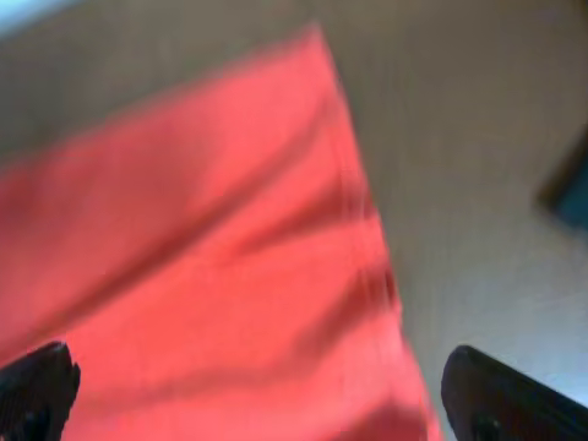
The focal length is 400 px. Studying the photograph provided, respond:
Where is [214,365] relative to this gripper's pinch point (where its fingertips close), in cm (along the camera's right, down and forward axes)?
(-4.5, 6.4, 17.2)

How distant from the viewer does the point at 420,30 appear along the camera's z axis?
277 mm

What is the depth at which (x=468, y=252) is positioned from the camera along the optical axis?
0.854 ft

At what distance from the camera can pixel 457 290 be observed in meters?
0.259

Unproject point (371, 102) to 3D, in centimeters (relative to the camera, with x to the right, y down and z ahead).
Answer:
(5.2, -8.1, 27.6)

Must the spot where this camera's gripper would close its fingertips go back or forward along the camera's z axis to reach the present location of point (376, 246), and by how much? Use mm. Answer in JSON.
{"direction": "forward", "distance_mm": 171}

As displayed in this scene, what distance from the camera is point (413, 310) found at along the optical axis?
26.0 cm

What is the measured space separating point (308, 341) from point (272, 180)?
0.363ft

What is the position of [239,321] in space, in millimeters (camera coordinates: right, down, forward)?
(-38, 69, 269)

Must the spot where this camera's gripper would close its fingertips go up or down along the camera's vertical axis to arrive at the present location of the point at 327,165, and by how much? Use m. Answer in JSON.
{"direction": "up", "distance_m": 0.072}

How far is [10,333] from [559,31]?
1.451 feet

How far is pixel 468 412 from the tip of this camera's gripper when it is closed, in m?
0.047

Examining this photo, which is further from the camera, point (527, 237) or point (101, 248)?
point (101, 248)

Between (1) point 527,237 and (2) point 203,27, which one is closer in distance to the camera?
(1) point 527,237

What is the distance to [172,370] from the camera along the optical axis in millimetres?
269

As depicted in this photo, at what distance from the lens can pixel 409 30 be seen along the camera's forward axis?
0.278 meters

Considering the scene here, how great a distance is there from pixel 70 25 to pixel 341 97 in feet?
0.756

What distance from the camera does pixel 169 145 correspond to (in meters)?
0.289

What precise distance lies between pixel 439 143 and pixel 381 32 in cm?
8.8

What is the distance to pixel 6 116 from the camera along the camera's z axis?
0.308m

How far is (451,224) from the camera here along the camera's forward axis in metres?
0.263

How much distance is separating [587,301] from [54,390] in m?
0.282

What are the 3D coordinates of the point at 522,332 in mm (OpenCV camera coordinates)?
(138, 68, 252)

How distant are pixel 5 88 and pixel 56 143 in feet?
0.241
